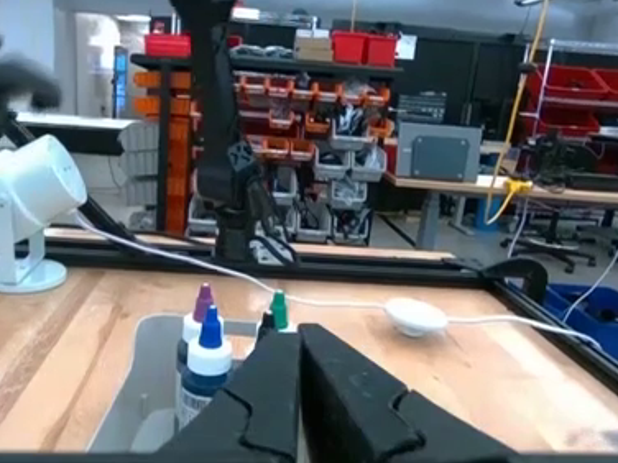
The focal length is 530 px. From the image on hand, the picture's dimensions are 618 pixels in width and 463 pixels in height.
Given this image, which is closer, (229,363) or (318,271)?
(229,363)

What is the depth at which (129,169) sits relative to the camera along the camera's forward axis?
2.630m

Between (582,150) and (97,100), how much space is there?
141.35 inches

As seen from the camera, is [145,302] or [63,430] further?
[145,302]

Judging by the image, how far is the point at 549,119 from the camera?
3.891 meters

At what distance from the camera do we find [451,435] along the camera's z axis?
6.2cm

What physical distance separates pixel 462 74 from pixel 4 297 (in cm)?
374.3

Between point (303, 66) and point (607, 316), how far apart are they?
1768mm

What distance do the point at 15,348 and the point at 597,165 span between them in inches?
119.76

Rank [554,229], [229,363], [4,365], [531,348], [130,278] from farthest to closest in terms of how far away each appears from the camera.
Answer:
[554,229]
[130,278]
[531,348]
[4,365]
[229,363]

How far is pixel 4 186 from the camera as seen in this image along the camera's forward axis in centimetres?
56.3

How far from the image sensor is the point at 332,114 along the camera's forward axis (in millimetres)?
2215

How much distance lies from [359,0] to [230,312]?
431.7cm

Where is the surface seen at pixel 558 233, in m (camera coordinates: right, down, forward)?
(1.689, 0.023, 3.890)

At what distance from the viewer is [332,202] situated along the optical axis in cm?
223.8

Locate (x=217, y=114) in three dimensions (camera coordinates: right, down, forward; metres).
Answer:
(-0.114, -0.144, 0.655)

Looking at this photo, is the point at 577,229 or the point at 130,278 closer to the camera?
the point at 130,278

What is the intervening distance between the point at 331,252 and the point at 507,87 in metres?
3.475

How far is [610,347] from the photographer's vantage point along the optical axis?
2377 millimetres

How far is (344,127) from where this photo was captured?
220.0 cm

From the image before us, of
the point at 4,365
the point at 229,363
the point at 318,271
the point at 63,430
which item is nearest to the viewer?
the point at 229,363

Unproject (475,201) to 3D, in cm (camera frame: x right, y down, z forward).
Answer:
(114.2, -20.6, 389.5)

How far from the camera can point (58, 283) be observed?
62.8 centimetres
